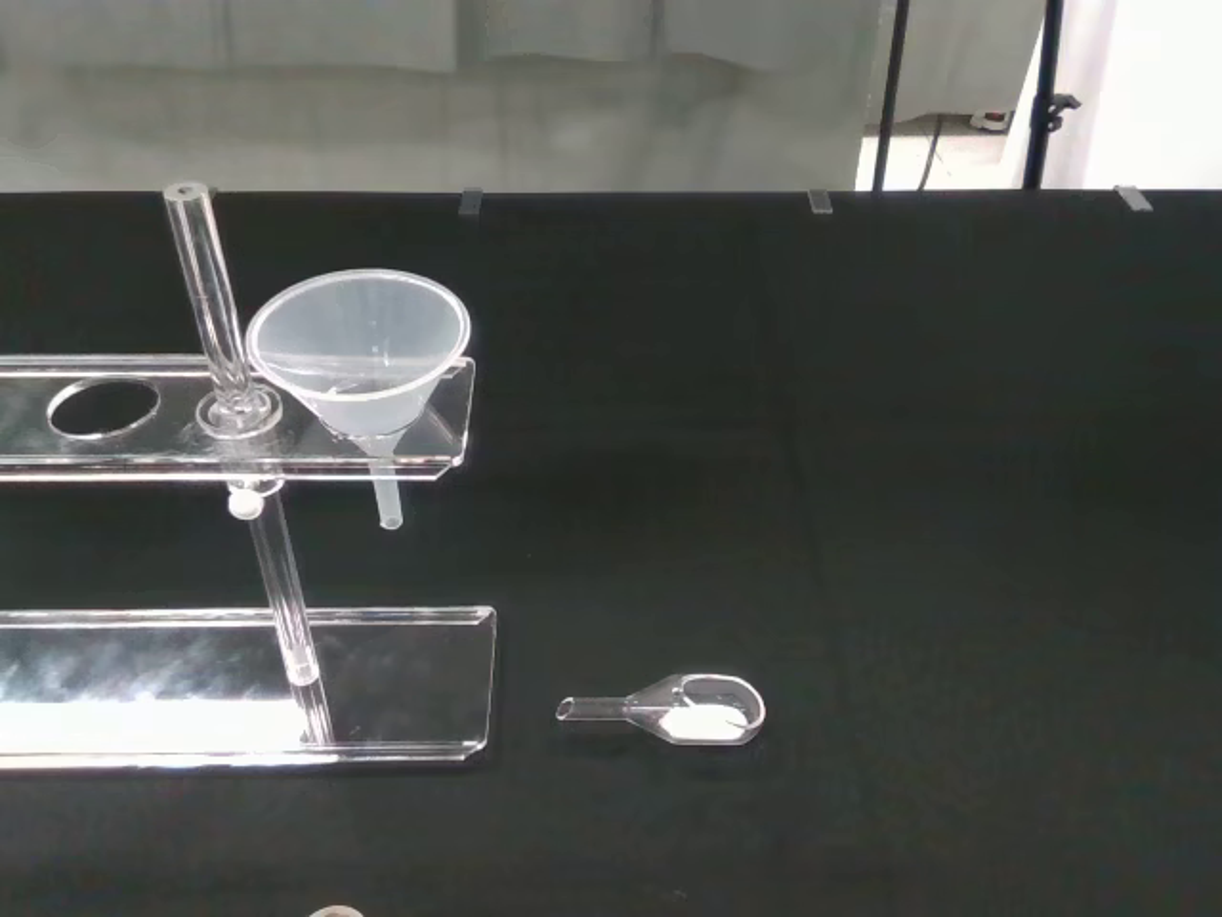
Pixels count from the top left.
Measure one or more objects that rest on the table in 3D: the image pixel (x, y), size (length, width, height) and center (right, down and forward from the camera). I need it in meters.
- clear glass scoop: [680, 709]; [0.103, 0.028, 0.019]; [0.026, 0.130, 0.598] m

